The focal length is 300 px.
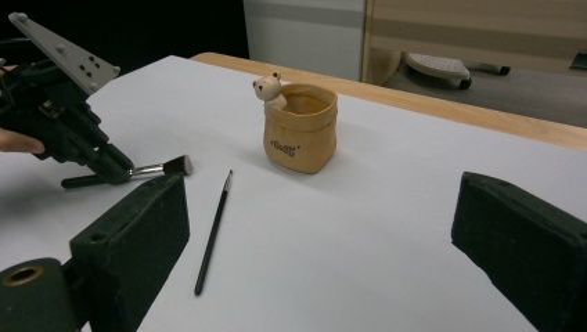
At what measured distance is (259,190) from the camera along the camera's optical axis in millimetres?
323

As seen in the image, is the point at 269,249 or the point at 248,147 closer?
the point at 269,249

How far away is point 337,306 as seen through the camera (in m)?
0.221

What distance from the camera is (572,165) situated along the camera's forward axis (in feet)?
1.057

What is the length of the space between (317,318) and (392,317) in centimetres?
5.3

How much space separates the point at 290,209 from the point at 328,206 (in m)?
0.038

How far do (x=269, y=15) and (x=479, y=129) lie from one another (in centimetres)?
155.1

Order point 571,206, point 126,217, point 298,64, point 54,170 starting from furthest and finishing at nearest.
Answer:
point 298,64 → point 54,170 → point 571,206 → point 126,217

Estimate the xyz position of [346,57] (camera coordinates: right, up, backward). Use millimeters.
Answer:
(281, 564, -1565)

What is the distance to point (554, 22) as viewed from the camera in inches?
42.67

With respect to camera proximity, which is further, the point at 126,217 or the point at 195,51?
the point at 195,51

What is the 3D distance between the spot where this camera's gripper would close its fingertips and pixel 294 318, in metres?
0.147

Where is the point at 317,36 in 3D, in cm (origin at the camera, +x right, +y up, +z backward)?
(13.1, 68.2, -158.6)

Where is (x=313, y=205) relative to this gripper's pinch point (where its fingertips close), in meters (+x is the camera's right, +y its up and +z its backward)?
(0.012, -0.033, -0.189)

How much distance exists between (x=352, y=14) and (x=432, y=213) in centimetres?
138.7

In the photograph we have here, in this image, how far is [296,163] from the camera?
12.89 inches

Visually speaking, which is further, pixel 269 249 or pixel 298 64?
pixel 298 64

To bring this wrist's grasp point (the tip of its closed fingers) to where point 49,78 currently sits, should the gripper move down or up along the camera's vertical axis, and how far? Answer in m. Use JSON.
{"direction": "up", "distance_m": 0.082}

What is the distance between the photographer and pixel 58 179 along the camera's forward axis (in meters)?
0.359

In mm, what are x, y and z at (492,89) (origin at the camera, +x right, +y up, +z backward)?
(1163, 446, -1743)

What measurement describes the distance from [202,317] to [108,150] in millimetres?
220

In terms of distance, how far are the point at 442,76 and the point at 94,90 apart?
1.899 metres

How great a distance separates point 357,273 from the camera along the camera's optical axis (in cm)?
24.1

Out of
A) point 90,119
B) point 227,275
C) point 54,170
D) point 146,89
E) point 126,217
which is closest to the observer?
point 126,217

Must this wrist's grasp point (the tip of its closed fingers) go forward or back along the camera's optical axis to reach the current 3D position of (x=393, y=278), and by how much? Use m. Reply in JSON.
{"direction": "forward", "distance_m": 0.122}

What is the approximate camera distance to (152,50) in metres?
1.430

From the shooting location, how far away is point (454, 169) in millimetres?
329
